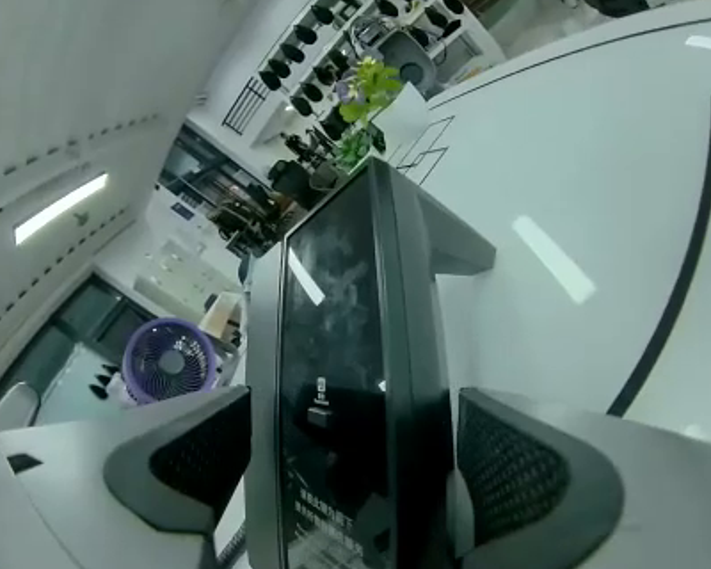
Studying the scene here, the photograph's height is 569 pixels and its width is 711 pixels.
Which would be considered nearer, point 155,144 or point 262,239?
point 155,144

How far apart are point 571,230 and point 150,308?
4.51 metres

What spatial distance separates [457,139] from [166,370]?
548mm

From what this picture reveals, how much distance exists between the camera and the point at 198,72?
2617 millimetres

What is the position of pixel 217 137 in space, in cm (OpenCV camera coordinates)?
(-373.2, -388.6, 612.5)

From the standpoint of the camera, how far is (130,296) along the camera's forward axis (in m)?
3.24

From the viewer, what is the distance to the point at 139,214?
147.97 inches

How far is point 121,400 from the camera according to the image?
2.61 meters

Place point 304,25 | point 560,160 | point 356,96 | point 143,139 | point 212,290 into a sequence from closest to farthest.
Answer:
point 560,160
point 356,96
point 304,25
point 143,139
point 212,290

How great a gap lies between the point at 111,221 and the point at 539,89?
5.13 meters

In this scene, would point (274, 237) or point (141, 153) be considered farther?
point (274, 237)

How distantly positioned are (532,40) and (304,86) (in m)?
2.56

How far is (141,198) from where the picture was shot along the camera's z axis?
357.0 cm

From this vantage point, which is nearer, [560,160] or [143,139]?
[560,160]

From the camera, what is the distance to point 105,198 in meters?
2.80

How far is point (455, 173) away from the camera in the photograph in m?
0.26

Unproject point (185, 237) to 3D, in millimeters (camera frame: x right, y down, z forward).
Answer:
(-2864, -748, 4045)

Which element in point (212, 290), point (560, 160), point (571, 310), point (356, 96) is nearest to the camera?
point (571, 310)

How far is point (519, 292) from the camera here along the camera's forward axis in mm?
146

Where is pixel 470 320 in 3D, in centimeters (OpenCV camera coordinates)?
(7.4, 2.4, 16.6)

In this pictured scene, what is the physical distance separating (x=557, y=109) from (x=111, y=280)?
4695mm

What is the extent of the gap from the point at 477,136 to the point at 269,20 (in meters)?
8.22

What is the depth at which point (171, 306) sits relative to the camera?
341.5 centimetres
